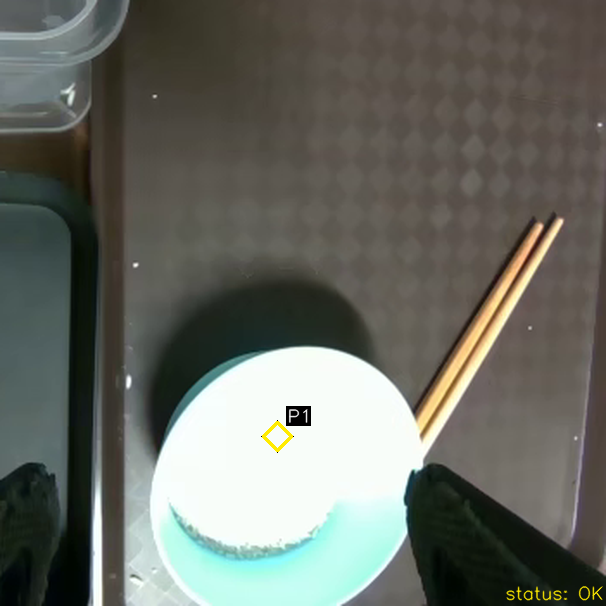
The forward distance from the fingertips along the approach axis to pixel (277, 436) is 14.3 centimeters.
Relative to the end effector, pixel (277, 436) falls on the right.
